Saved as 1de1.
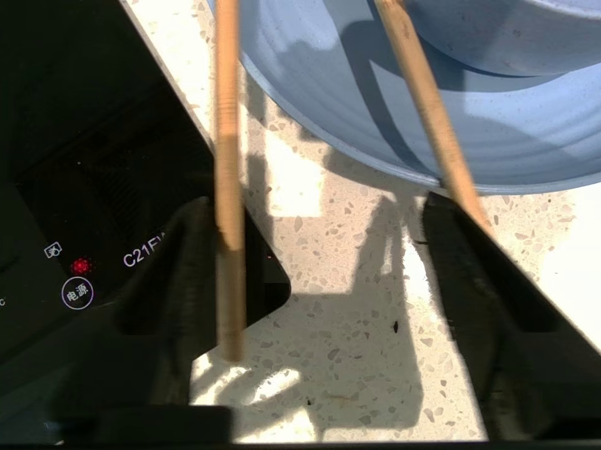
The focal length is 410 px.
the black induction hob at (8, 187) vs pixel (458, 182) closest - Pixel (458, 182)
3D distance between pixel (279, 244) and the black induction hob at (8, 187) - 10.9 centimeters
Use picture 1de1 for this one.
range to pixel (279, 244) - 15.3 centimeters
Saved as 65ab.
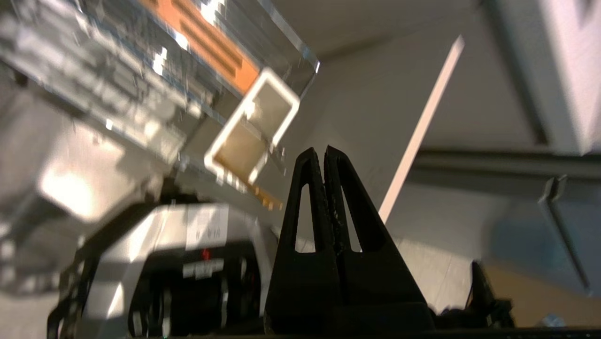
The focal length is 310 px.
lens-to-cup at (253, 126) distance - 45.2 centimeters
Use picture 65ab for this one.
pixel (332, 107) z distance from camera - 45.1 centimeters
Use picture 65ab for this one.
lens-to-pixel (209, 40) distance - 38.7 centimeters
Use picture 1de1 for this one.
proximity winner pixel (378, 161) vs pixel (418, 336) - Pixel (378, 161)
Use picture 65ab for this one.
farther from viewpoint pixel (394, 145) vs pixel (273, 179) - Pixel (273, 179)
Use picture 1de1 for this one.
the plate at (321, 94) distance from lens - 14.2 centimeters
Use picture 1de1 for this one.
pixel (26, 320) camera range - 14.9 centimeters
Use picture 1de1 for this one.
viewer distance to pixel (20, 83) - 15.7 centimeters
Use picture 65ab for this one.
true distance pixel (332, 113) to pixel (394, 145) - 14.1 centimeters
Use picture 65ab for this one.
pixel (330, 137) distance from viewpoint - 40.7 centimeters
